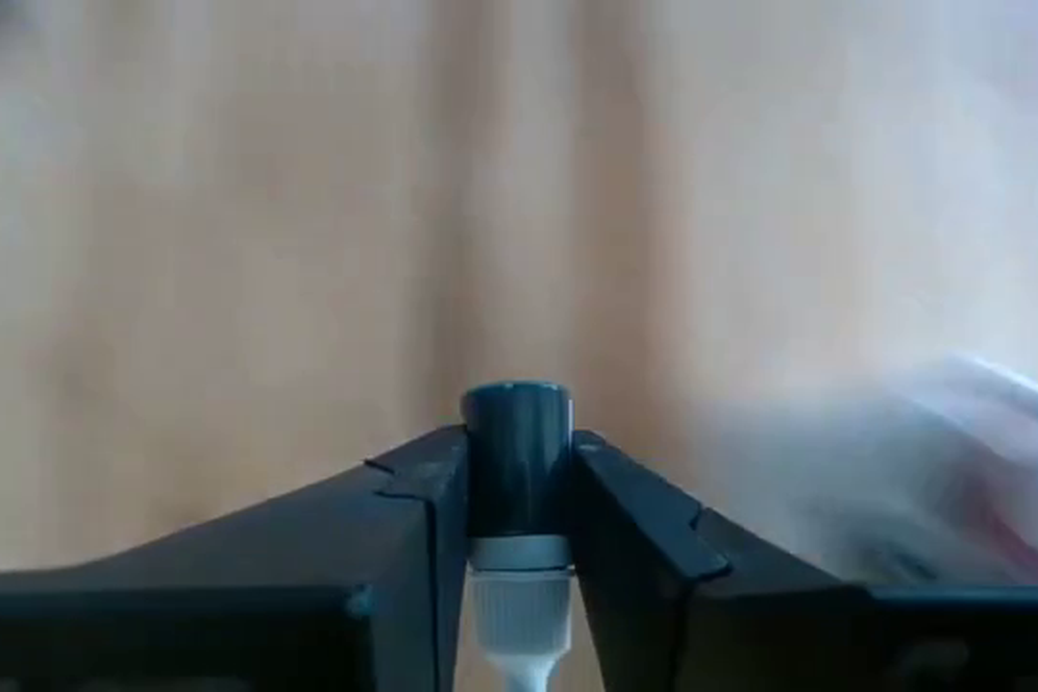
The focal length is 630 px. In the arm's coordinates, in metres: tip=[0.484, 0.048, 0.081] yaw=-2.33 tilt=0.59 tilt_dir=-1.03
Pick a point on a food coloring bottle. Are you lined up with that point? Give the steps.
Food coloring bottle: at (514, 433)
Spot straight below the gripper: (523, 452)
Gap right in the image ≈ -0.006 m
Gap up in the image ≈ 0.003 m
Image right, in the arm's axes = (cos(yaw), sin(yaw)) = (cos(-2.33), sin(-2.33)) = (-0.688, -0.725)
Image up, in the arm's axes = (-sin(yaw), cos(yaw)) = (0.725, -0.688)
Move = gap right × image right + gap up × image up = -0.006 × (-0.688, -0.725) + 0.003 × (0.725, -0.688) = (0.006, 0.002) m
Target = tip + move = (0.484, 0.048) + (0.006, 0.002) = (0.490, 0.050) m
Length of the move = √(0.006² + 0.002²) = 0.006 m
Lined up (within 0.02 m)? 0.006 < 0.02, so yes
